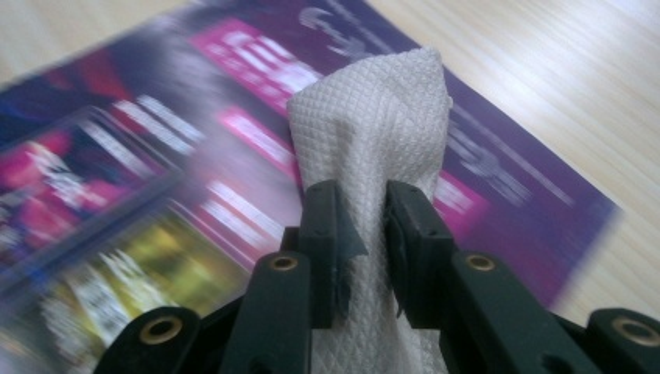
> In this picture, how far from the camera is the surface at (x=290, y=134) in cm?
12.8 cm.
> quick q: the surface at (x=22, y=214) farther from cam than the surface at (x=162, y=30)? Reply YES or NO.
NO.
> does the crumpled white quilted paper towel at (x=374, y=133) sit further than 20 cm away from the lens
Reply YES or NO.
NO.
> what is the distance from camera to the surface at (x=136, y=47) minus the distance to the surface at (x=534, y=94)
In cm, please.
-3.3 cm.
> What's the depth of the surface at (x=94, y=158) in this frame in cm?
11.4 cm.
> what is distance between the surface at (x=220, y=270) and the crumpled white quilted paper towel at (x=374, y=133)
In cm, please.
6.2 cm.
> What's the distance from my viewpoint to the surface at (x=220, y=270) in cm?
10.4 cm.
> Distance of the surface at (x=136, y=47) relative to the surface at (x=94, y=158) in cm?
5.2 cm.
